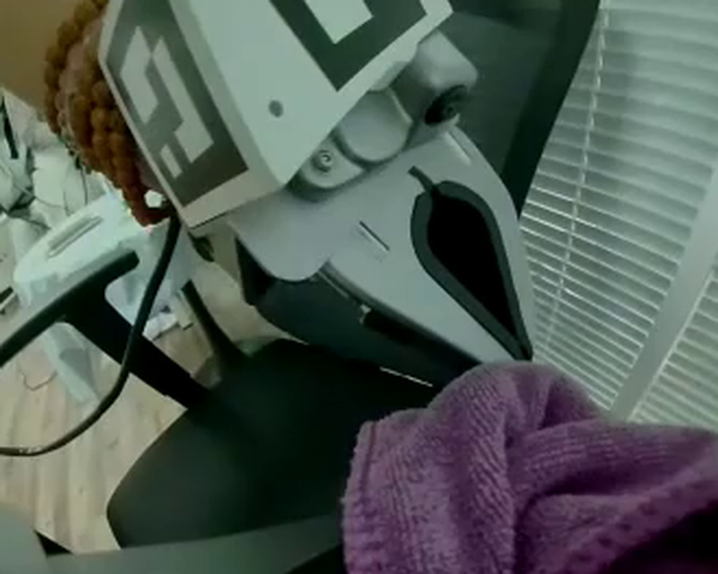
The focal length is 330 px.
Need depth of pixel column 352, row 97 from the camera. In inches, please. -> 2.8 in from the camera.
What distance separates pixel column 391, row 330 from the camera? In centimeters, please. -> Maybe 12.9 cm.
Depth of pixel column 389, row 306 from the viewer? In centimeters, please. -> Approximately 11.3 cm.
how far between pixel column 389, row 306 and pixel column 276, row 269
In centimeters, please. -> It comes to 3.9 cm.
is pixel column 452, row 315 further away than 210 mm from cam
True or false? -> false
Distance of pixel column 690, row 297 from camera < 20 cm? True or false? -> false
